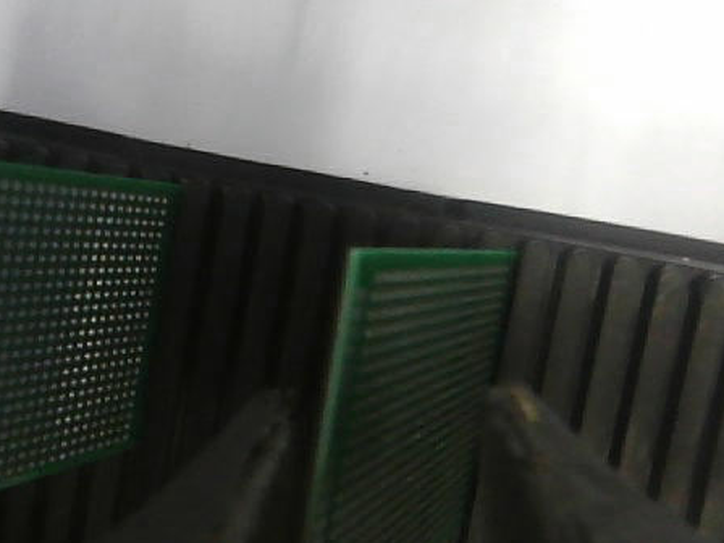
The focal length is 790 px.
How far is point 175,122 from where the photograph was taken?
8.40 inches

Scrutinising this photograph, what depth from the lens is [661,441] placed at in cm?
16.6

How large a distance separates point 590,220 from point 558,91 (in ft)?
0.11

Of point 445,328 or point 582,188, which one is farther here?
point 582,188

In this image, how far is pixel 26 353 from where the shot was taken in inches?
5.87

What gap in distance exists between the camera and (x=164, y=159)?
200mm

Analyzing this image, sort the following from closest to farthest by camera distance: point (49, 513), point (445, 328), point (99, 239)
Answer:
point (445, 328)
point (99, 239)
point (49, 513)

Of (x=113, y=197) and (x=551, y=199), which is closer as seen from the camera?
(x=113, y=197)

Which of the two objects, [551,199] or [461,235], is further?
[551,199]

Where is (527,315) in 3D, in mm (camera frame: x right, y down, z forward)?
(35, 9, 168)

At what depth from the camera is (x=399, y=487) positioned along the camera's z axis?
129 millimetres

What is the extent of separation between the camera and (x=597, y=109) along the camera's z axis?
200mm

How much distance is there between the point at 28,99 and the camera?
0.715 ft

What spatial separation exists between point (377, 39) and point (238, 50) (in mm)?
37

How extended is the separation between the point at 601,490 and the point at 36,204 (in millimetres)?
108

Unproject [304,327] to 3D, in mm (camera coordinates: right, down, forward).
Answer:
(-13, 12, 175)

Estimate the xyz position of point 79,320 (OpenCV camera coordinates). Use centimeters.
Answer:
(-5.6, 1.0, 15.9)

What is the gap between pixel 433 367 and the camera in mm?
133

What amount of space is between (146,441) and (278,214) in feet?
0.20

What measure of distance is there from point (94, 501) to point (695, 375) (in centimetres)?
13.5

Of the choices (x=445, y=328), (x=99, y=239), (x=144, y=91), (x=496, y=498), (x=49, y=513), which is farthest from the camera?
(x=144, y=91)

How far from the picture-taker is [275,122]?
0.21 meters
